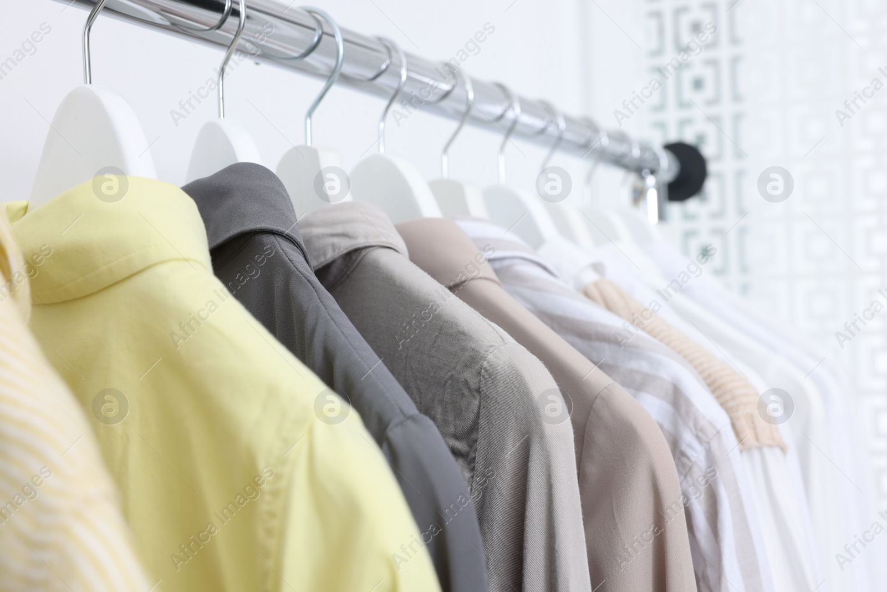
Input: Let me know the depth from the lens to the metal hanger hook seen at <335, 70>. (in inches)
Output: About 26.5 inches
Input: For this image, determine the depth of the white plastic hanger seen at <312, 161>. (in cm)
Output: About 62.9 centimetres
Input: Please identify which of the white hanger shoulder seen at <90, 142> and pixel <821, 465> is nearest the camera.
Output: The white hanger shoulder seen at <90, 142>
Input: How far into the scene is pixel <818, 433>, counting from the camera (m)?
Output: About 0.755 metres
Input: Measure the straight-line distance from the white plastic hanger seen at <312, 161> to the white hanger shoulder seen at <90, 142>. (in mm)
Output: About 132 millimetres
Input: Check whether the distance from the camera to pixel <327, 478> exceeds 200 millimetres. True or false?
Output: True
